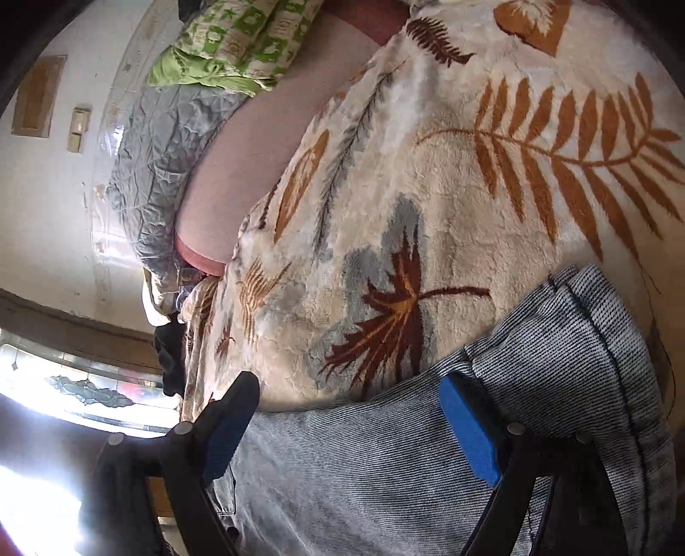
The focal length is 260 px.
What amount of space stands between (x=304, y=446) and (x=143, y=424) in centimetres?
134.3

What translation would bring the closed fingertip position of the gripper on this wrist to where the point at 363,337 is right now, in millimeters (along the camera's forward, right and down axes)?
(46, 10, -13)

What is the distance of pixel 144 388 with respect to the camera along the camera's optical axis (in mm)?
1037

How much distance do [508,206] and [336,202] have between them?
0.164 metres

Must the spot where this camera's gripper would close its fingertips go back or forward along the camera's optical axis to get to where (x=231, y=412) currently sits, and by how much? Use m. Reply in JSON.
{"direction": "back", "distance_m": 0.046}

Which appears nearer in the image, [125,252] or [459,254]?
[459,254]

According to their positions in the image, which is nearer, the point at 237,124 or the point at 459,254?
the point at 459,254

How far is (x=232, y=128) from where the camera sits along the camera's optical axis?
0.387m

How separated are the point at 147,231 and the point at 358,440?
2.280 ft

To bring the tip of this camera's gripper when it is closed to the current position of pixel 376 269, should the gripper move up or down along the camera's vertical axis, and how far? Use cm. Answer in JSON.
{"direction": "up", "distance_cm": 5.8}

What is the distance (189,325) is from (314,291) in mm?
696

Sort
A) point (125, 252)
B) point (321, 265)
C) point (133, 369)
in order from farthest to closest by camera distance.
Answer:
1. point (133, 369)
2. point (125, 252)
3. point (321, 265)

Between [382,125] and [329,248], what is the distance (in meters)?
0.130

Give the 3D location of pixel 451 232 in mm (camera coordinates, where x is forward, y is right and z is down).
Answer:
(134, 58, -39)

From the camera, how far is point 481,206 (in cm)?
12.2

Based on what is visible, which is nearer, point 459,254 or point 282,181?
point 459,254

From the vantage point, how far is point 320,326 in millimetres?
215

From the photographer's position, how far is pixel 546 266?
0.091 meters

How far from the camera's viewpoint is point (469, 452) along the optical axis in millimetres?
73

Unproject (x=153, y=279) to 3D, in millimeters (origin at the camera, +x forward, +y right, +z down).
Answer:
(687, -629, -72)

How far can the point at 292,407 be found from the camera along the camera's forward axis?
8.77 inches

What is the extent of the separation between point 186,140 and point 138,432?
4.301 feet

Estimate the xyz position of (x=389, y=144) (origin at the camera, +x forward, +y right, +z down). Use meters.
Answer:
(0.189, 0.035, -0.130)

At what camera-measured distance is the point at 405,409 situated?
12.5cm

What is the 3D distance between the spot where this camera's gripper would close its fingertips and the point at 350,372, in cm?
5.0

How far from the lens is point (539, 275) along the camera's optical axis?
0.094 m

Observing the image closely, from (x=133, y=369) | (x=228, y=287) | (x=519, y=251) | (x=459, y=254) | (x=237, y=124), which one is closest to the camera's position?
(x=519, y=251)
